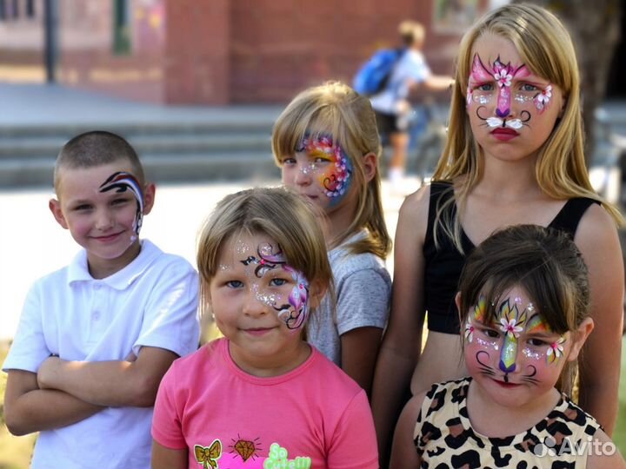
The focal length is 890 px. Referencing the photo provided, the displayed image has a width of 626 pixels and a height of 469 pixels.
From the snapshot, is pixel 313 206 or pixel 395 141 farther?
pixel 395 141

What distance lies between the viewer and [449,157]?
2.81m

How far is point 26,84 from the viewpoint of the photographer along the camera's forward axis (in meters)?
18.8

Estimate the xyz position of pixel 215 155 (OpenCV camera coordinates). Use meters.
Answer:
(-1.36, -1.11, 12.33)

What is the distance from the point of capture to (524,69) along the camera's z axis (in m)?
2.50

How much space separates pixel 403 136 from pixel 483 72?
26.9 ft

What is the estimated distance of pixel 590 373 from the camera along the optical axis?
8.42ft

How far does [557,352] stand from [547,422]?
0.19 metres

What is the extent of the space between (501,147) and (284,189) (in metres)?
0.63

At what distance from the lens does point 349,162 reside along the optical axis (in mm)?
3018

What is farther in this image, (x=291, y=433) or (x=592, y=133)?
(x=592, y=133)

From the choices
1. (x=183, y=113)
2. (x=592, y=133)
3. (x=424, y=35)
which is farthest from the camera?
(x=424, y=35)

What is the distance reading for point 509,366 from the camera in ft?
7.31

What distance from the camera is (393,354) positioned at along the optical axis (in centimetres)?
270

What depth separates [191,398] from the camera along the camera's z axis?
2365 millimetres

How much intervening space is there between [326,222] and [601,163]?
468 inches

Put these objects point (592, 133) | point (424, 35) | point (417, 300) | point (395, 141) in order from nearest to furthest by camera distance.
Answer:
point (417, 300), point (592, 133), point (395, 141), point (424, 35)

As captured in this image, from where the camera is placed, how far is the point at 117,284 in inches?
109

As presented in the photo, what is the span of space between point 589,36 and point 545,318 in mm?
5507

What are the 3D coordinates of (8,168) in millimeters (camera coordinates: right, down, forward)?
(-3698, -807, 10750)

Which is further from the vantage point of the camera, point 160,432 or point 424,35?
point 424,35

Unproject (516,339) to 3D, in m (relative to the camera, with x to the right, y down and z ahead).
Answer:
(0.51, 0.26, 2.23)

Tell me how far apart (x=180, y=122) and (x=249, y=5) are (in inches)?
126
